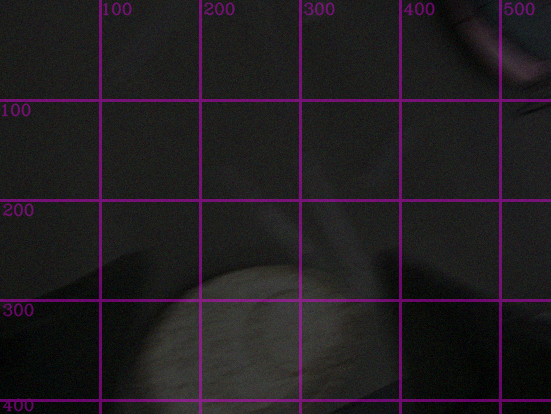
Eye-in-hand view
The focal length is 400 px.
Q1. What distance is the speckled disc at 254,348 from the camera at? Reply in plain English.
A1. It's roughly 298 millimeters from the lens.

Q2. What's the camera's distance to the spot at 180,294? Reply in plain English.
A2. Estimated at 285 millimeters.

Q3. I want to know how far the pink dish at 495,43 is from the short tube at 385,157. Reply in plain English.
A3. Close to 233 millimeters.

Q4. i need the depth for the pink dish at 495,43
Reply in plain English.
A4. Maybe 504 millimeters.

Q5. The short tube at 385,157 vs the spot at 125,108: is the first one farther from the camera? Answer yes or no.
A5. yes

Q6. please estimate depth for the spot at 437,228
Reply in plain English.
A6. That's 438 millimeters.

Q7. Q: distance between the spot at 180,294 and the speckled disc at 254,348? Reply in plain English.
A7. I get 70 millimeters.

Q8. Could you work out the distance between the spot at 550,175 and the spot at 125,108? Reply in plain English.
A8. roughly 584 millimeters

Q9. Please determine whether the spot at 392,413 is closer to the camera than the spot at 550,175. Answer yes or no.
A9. yes

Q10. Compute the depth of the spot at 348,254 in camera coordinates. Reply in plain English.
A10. Maybe 368 millimeters.

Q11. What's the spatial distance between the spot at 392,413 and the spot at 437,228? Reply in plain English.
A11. Estimated: 194 millimeters.

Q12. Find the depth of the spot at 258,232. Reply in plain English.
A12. Roughly 328 millimeters from the viewpoint.

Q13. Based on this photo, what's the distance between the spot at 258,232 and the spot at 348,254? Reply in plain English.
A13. Somewhere around 93 millimeters.

